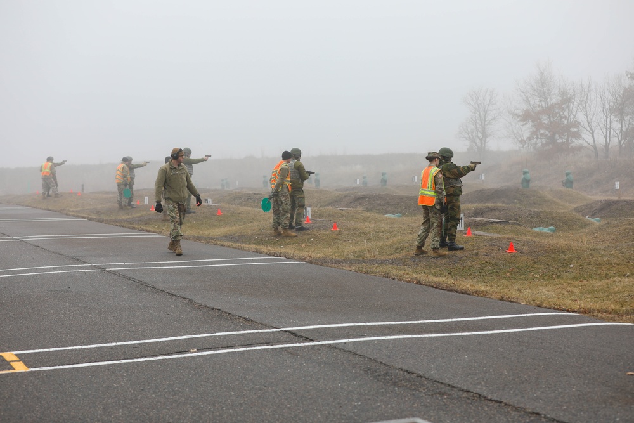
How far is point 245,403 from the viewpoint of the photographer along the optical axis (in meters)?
5.51

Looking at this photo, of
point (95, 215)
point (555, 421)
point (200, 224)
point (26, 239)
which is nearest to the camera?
point (555, 421)

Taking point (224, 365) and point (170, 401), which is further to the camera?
point (224, 365)

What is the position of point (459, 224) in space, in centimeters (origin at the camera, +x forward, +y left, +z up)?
(1745, -353, -33)

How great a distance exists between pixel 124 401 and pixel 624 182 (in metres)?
50.5

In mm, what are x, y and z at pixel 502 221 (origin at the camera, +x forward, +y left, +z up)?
(22391, -5896, -302)

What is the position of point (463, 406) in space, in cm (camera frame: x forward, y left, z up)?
(545, -113, -151)

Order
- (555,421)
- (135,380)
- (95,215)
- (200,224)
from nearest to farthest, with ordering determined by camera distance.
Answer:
(555,421)
(135,380)
(200,224)
(95,215)

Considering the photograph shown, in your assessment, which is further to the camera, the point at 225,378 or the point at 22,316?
the point at 22,316

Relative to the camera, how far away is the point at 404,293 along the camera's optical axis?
11000 mm

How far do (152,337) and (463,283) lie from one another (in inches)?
265

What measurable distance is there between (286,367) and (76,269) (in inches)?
308

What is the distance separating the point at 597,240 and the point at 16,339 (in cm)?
1594

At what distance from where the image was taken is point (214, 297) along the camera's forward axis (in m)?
10.2

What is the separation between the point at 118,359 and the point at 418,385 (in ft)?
9.38

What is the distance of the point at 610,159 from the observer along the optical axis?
194 feet

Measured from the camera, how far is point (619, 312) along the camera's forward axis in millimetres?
9969

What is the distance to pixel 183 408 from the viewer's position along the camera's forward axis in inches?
212

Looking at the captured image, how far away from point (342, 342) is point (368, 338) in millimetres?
331

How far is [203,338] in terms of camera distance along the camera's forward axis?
765 cm

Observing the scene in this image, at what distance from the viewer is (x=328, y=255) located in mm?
17797

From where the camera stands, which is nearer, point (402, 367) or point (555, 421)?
point (555, 421)

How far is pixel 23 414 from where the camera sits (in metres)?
5.23
